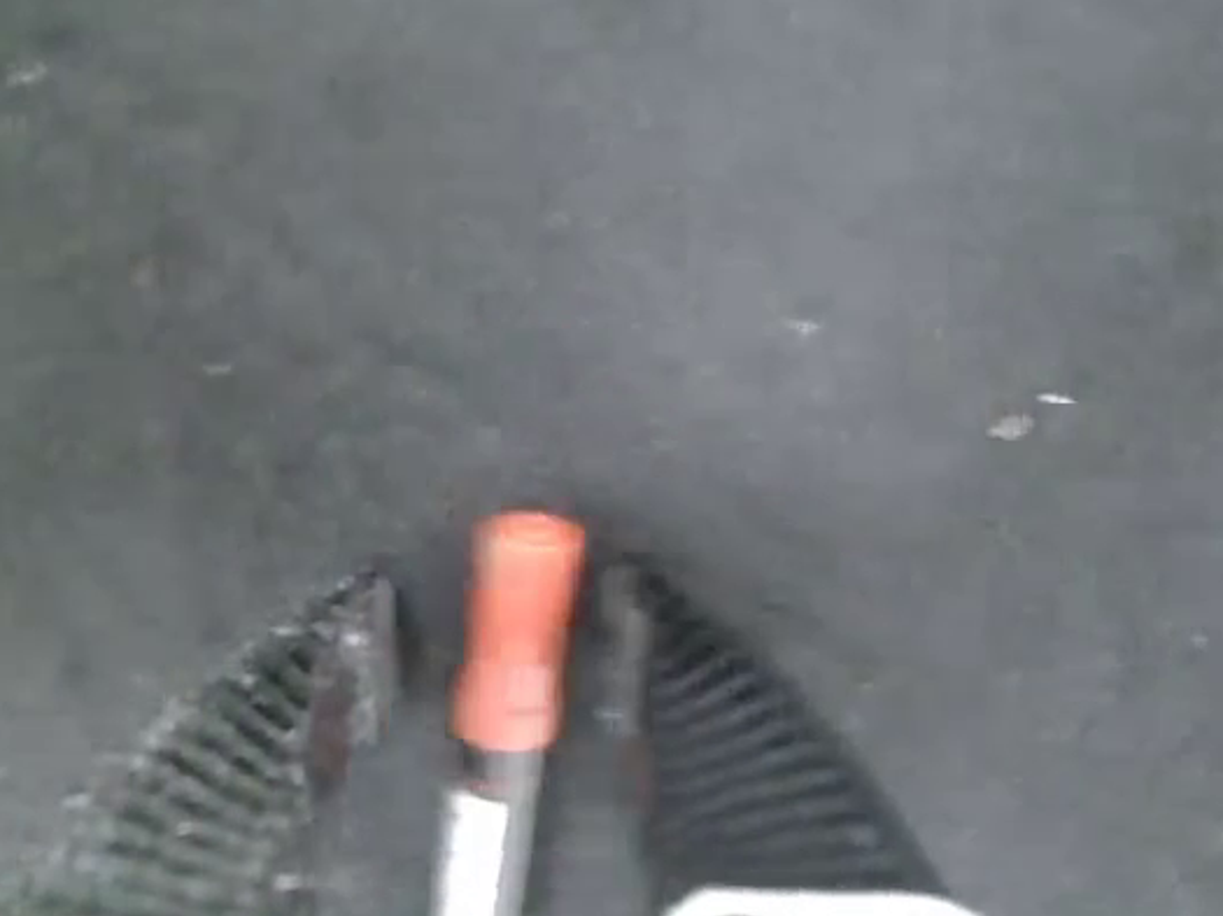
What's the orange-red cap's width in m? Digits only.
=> 0.011
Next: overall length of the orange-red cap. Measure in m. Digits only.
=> 0.027
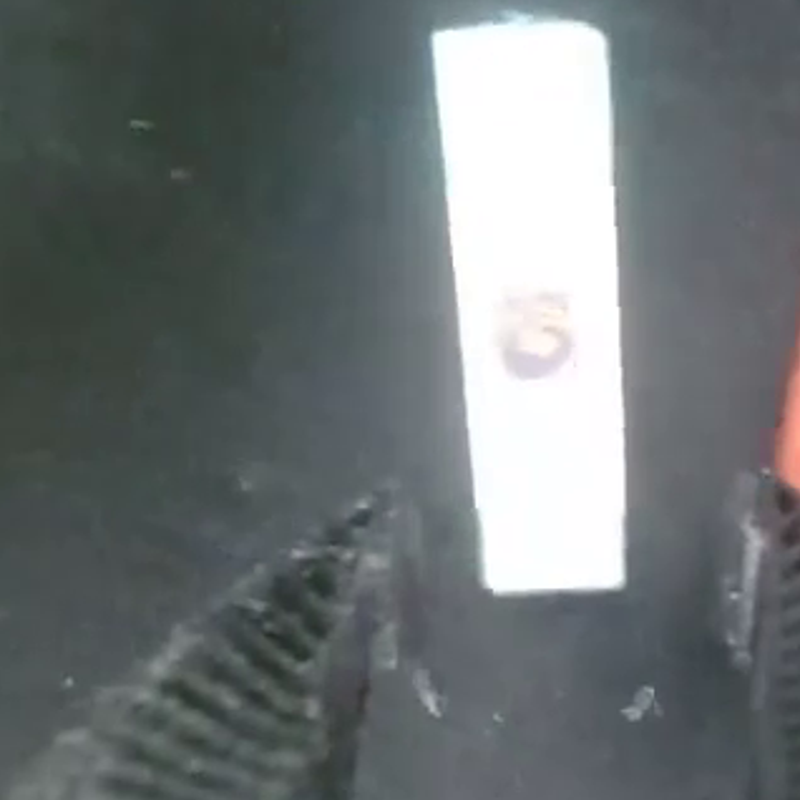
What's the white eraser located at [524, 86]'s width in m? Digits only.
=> 0.019
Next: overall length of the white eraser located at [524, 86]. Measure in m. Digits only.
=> 0.068
